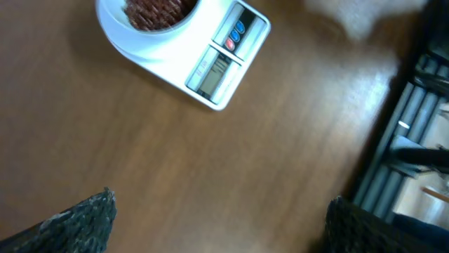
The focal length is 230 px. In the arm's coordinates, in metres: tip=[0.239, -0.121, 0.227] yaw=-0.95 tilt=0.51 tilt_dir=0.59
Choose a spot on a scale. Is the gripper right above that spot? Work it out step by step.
Scale: pixel (198, 55)
Where the gripper would land: (221, 158)
Offset right in the picture ≈ -0.033 m
Offset up in the picture ≈ 0.144 m
Picture right, in the arm's axes = (cos(yaw), sin(yaw)) = (cos(-0.95), sin(-0.95)) = (0.582, -0.813)
Picture up, in the arm's axes = (-sin(yaw), cos(yaw)) = (0.813, 0.582)
Move = offset right · picture right + offset up · picture up = -0.033 · (0.582, -0.813) + 0.144 · (0.813, 0.582) = (0.098, 0.111) m
New position = tip + move = (0.239, -0.121) + (0.098, 0.111) = (0.337, -0.010) m
Length of the move = √(0.098² + 0.111²) = 0.148 m
Lined up (within 0.02 m)? 0.148 ≥ 0.02, so no
